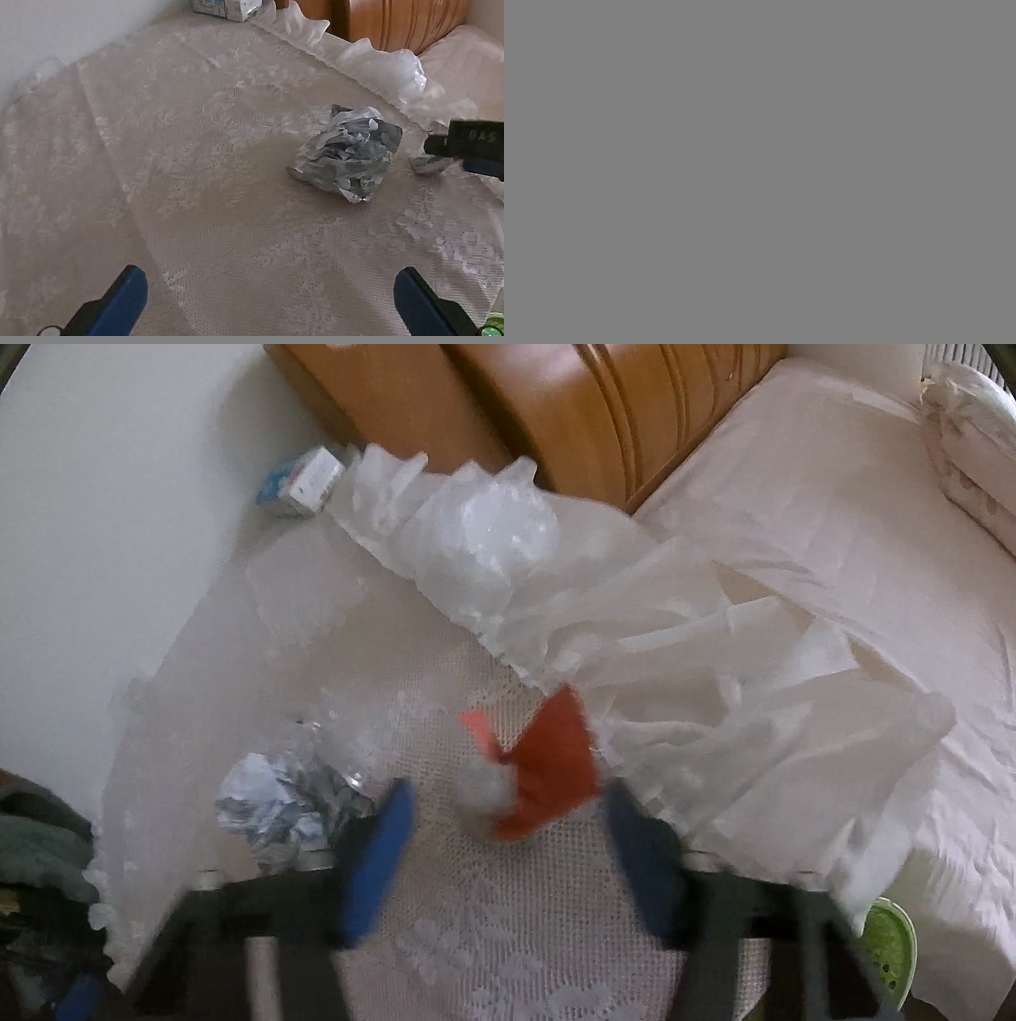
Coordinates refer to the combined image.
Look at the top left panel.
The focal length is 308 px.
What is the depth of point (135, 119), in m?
0.299
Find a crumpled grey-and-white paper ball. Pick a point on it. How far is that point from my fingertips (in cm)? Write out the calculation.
Where the fingertips would meet: at (269, 270), depth ~ 13.1 cm
Crumpled grey-and-white paper ball: at (345, 154), depth ~ 23.1 cm
Ahead = object depth - fingertip depth = 23.1 - 13.1 = 10.0 cm
Right of the fingertips ~ 5.8 cm
Down from the fingertips ~ -6.2 cm
Total distance = sqrt(ahead**2 + right**2 + down**2) = sqrt(10.0**2 + 5.8**2 + (-6.2)**2) = 13.1 cm
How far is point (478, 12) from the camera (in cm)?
117.2
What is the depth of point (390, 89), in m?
0.317
